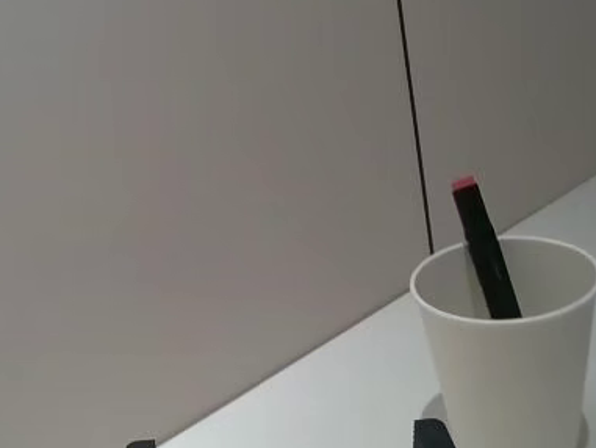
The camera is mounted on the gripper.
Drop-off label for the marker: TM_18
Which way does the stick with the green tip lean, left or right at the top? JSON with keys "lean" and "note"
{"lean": "left", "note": "the tip is red/pink, not green"}

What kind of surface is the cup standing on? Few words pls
plain white flat surface

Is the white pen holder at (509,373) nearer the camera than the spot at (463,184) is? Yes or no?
yes

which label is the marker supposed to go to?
TM_18

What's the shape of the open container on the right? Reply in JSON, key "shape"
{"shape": "round, tapering slightly toward the base"}

